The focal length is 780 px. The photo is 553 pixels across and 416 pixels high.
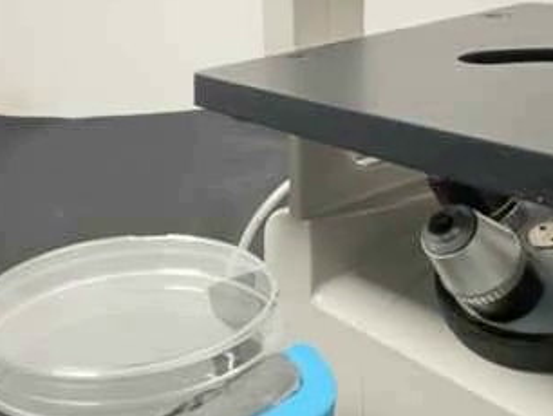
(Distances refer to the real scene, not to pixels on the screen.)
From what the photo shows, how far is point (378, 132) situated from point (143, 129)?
802 mm

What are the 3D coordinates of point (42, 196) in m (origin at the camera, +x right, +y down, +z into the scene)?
(-0.226, -0.011, 0.750)

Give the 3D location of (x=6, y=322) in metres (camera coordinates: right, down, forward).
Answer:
(-0.077, 0.033, 0.218)

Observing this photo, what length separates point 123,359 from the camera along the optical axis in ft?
0.670

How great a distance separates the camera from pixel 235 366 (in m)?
0.198

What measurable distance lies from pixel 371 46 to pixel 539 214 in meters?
0.087

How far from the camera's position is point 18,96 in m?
1.089

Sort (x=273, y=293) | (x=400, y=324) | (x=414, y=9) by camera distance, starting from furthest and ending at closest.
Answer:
(x=414, y=9) > (x=400, y=324) > (x=273, y=293)

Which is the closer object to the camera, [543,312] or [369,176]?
[543,312]

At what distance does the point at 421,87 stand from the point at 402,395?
0.107m

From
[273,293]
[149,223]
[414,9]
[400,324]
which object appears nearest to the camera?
[273,293]

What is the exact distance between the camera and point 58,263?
0.246m

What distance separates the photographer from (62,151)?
2.945ft

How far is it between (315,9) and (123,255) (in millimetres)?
147

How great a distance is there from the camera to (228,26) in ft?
3.517

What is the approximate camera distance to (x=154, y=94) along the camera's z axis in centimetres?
109.8

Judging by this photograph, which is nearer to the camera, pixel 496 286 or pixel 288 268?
pixel 496 286

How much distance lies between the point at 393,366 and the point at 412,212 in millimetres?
75

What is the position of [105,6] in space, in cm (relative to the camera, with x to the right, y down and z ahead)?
(-22.6, -26.5, 105.4)

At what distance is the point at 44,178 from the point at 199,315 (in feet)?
2.037

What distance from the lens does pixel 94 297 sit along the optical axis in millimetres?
238

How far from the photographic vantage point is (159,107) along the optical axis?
1105mm
